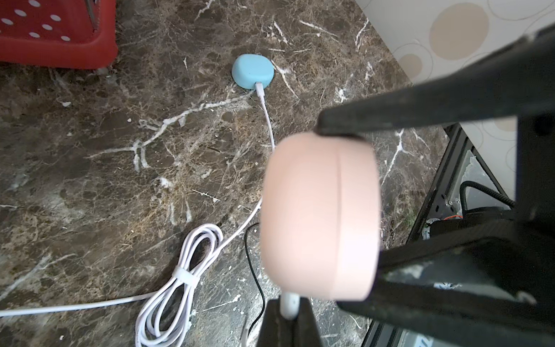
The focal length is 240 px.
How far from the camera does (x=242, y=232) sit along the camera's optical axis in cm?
30.6

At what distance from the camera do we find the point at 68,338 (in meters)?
0.22

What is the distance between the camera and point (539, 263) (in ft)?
0.23

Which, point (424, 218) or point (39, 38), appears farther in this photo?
point (424, 218)

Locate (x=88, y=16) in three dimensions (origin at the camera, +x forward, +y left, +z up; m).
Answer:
(0.228, 0.173, 0.135)

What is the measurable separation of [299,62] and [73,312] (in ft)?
1.36

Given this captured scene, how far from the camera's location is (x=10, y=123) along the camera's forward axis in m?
0.24

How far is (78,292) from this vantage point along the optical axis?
23.1cm

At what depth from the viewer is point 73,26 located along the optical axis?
222 millimetres

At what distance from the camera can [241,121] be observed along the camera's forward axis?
0.34 metres

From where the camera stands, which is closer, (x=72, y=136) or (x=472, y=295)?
(x=472, y=295)

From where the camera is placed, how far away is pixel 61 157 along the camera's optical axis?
247 millimetres

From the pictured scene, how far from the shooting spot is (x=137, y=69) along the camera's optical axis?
296 millimetres

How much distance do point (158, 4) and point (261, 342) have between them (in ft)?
1.28

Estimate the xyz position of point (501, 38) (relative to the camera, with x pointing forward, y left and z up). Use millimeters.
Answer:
(457, -445, 250)

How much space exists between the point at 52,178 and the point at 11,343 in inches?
5.21

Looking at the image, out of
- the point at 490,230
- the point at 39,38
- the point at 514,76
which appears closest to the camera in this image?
the point at 514,76

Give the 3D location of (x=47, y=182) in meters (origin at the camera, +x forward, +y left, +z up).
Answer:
(0.239, 0.220, -0.008)

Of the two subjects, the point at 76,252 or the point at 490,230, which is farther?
the point at 76,252

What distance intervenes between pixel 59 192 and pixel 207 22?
269 millimetres

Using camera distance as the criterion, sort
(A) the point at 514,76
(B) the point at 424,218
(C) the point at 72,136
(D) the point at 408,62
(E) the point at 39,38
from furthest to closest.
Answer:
(D) the point at 408,62 > (B) the point at 424,218 > (C) the point at 72,136 > (E) the point at 39,38 > (A) the point at 514,76

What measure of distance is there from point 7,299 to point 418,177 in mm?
591

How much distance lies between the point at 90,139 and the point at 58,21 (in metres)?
0.10
